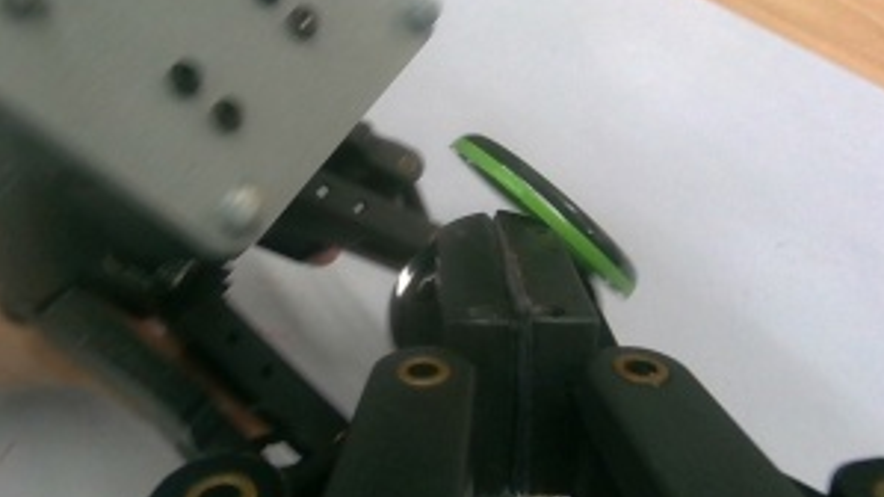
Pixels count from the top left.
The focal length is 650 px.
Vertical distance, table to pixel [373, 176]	3.4 inches
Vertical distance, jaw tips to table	4.7 inches
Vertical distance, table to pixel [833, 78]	0.0 inches
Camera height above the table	8.4 inches
